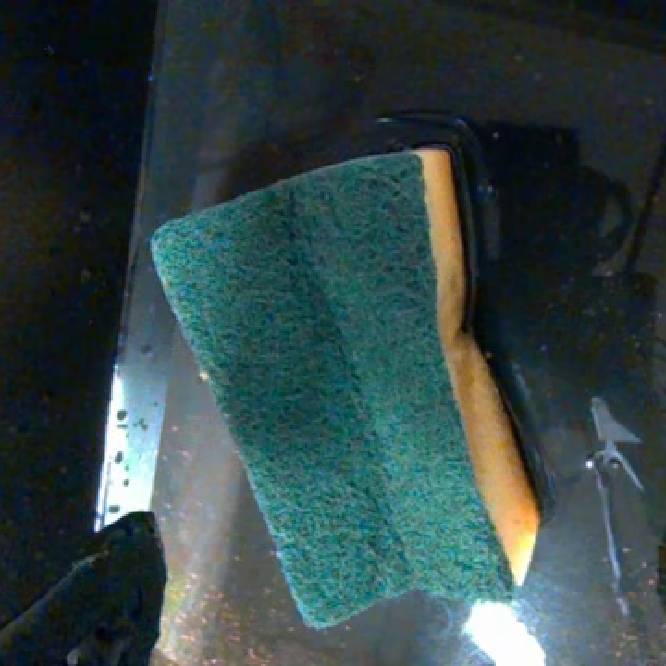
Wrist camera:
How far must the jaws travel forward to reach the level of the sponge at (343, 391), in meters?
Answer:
I'd say 0.025 m.
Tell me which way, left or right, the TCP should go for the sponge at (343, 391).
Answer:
The sponge at (343, 391)? left.
